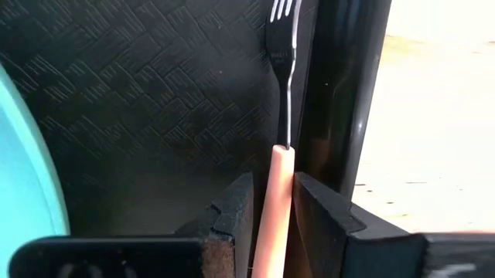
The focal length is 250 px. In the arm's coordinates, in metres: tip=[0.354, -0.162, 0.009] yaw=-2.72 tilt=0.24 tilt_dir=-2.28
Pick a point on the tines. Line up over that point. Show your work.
Tines: at (282, 11)
Spot straight below the gripper: (276, 181)
Gap right in the picture ≈ 0.004 m
Gap up in the picture ≈ 0.070 m
Picture right, in the arm's axes = (cos(yaw), sin(yaw)) = (cos(-2.72), sin(-2.72)) = (-0.912, -0.409)
Picture up, in the arm's axes = (-sin(yaw), cos(yaw)) = (0.409, -0.912)
Move = gap right × picture right + gap up × picture up = 0.004 × (-0.912, -0.409) + 0.070 × (0.409, -0.912) = (0.025, -0.065) m
Target = tip + move = (0.354, -0.162) + (0.025, -0.065) = (0.379, -0.227) m
Length of the move = √(0.025² + (-0.065)²) = 0.070 m
Lined up already (within 0.02 m)? 0.070 ≥ 0.02, so no
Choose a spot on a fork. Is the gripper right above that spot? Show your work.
Fork: at (282, 47)
Spot straight below the gripper: (276, 181)
Gap right in the picture ≈ 0.003 m
Gap up in the picture ≈ 0.056 m
Picture right, in the arm's axes = (cos(yaw), sin(yaw)) = (cos(-2.72), sin(-2.72)) = (-0.912, -0.409)
Picture up, in the arm's axes = (-sin(yaw), cos(yaw)) = (0.409, -0.912)
Move = gap right × picture right + gap up × picture up = 0.003 × (-0.912, -0.409) + 0.056 × (0.409, -0.912) = (0.020, -0.052) m
Target = tip + move = (0.354, -0.162) + (0.020, -0.052) = (0.374, -0.214) m
Length of the move = √(0.020² + (-0.052)²) = 0.056 m
Lined up (within 0.02 m)? 0.056 ≥ 0.02, so no
